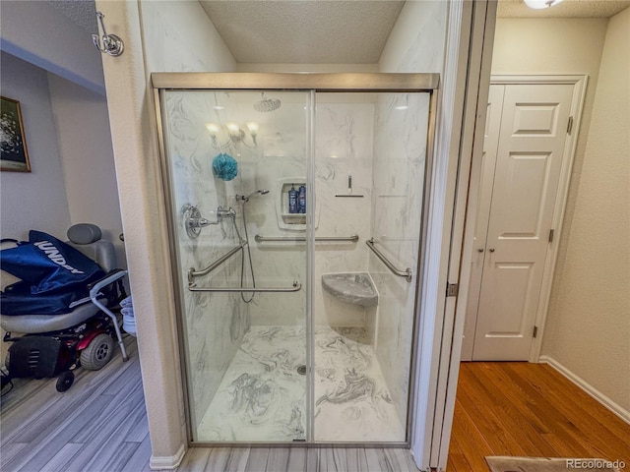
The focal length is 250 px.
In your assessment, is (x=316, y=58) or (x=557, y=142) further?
(x=316, y=58)

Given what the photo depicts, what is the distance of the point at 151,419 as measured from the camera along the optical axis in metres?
1.23

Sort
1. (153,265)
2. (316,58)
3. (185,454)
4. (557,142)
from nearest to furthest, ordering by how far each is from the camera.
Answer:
(153,265) < (185,454) < (557,142) < (316,58)

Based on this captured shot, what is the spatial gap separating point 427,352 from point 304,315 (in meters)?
0.71

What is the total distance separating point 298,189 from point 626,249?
6.66ft

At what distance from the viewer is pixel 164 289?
119 cm

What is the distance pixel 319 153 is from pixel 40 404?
8.90 ft

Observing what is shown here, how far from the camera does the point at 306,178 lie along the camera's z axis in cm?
136

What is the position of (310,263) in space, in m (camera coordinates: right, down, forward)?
(-0.03, 0.15, 1.39)

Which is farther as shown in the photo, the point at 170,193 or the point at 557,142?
the point at 557,142

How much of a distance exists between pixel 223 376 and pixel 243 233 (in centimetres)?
106

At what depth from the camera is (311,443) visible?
1.38 meters

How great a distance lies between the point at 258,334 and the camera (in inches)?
84.1

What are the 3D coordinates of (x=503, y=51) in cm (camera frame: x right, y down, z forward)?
(127, -124, 166)

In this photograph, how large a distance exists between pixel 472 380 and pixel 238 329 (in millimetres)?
1858

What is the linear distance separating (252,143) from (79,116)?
6.02 feet

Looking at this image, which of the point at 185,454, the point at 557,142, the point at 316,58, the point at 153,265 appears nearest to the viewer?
the point at 153,265

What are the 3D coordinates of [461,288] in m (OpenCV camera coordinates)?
(0.65, 0.24, 1.10)

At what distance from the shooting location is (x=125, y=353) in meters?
2.08

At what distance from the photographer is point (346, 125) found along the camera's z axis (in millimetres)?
2242

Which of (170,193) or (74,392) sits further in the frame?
(74,392)

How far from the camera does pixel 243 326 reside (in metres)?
2.13

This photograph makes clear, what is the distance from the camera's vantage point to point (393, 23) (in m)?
1.70
